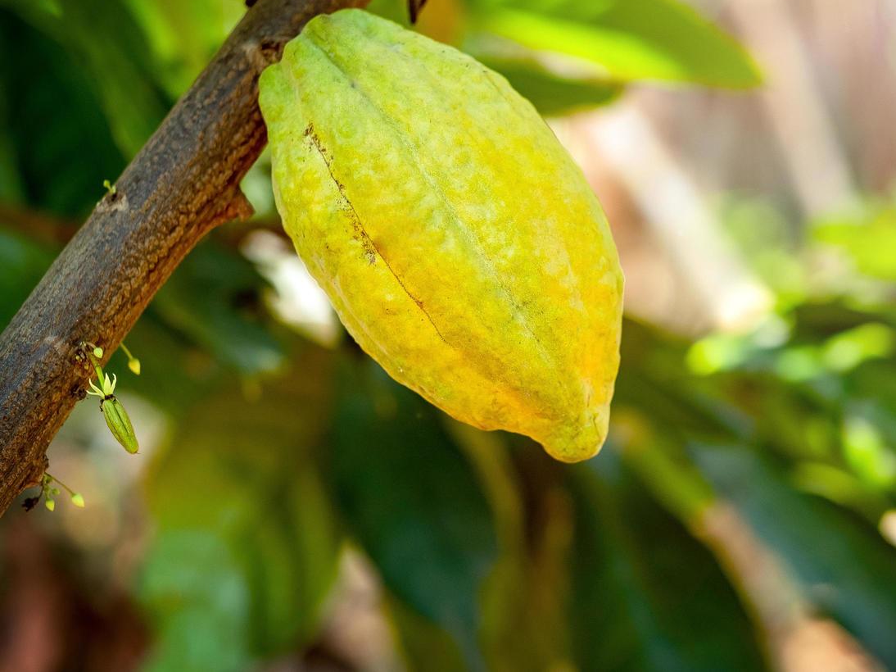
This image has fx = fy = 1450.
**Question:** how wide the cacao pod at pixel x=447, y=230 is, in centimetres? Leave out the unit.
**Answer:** 8.1

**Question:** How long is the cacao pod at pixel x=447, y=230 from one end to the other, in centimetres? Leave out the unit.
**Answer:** 15.0

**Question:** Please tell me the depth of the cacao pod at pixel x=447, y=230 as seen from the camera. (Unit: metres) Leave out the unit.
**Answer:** 0.421

